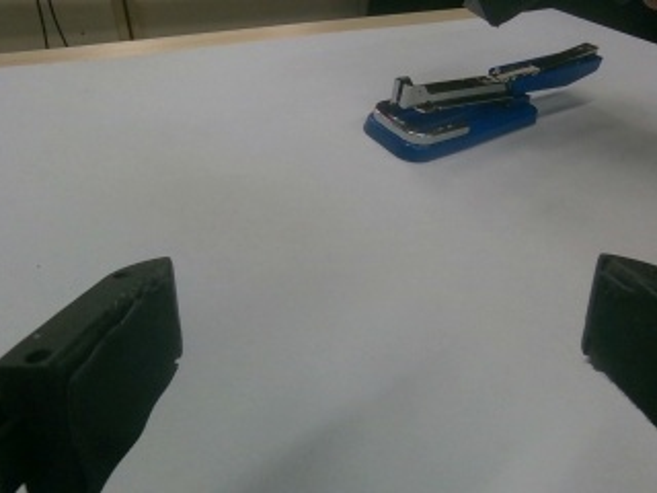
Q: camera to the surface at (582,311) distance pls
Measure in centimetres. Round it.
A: 20
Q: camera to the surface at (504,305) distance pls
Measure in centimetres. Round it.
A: 20
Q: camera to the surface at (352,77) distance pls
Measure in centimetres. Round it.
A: 37
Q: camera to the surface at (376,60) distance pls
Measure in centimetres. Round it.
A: 40
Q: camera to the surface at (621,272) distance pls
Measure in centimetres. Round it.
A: 8
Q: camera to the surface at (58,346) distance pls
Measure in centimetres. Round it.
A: 6
